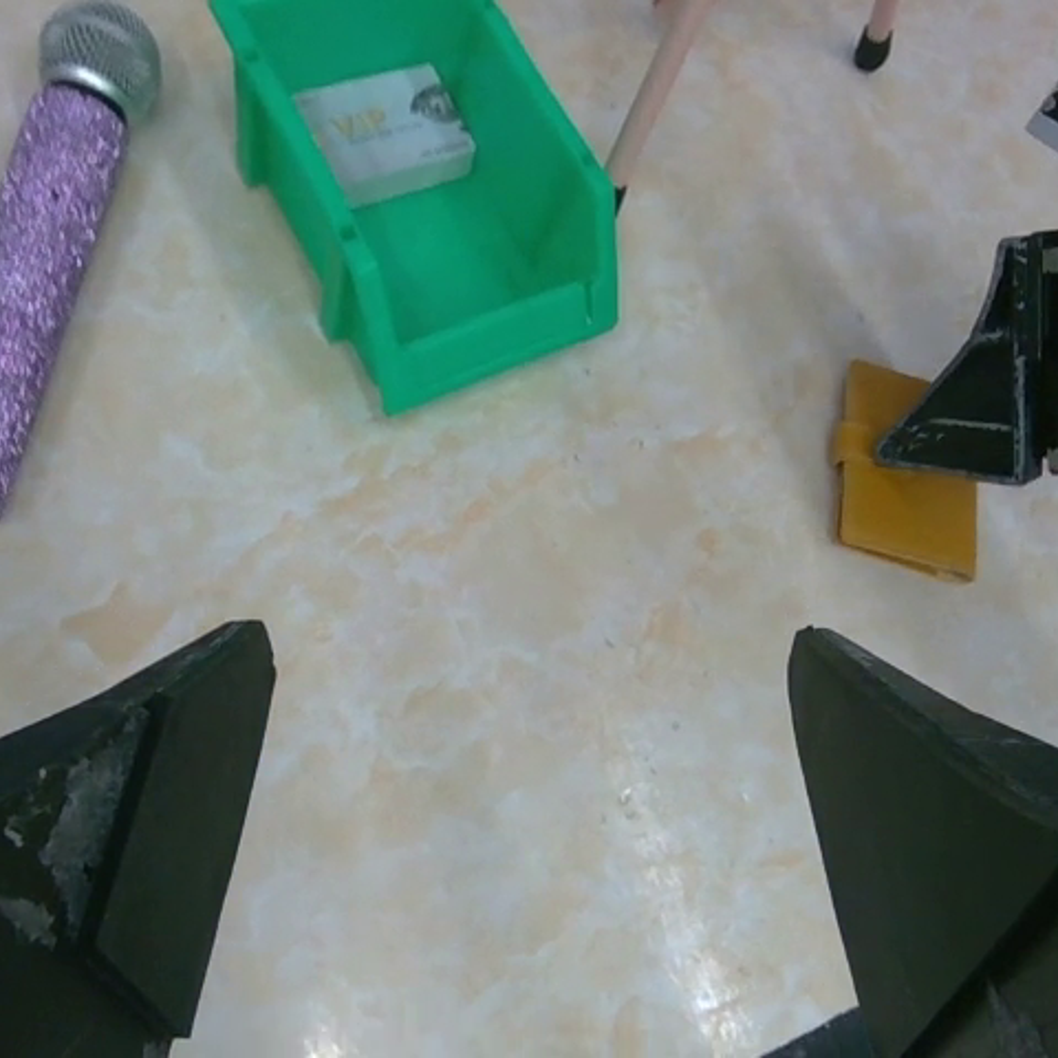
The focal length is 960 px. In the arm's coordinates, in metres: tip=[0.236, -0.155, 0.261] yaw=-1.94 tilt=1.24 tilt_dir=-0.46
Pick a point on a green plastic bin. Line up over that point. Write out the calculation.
Green plastic bin: at (463, 270)
Spot straight below the gripper: (362, 795)
Gap right in the image: about 0.033 m
Gap up in the image: about 0.247 m
Image right, in the arm's axes = (cos(yaw), sin(yaw)) = (cos(-1.94), sin(-1.94)) = (-0.361, -0.933)
Image up, in the arm's axes = (-sin(yaw), cos(yaw)) = (0.933, -0.361)
Move = gap right * image right + gap up * image up = 0.033 * (-0.361, -0.933) + 0.247 * (0.933, -0.361) = (0.219, -0.120) m
New position = tip + move = (0.236, -0.155) + (0.219, -0.120) = (0.455, -0.275) m
Distance to move = sqrt(0.219^2 + (-0.120)^2) = 0.250 m
Lined up already (within 0.02 m)? 0.250 >= 0.02, so no
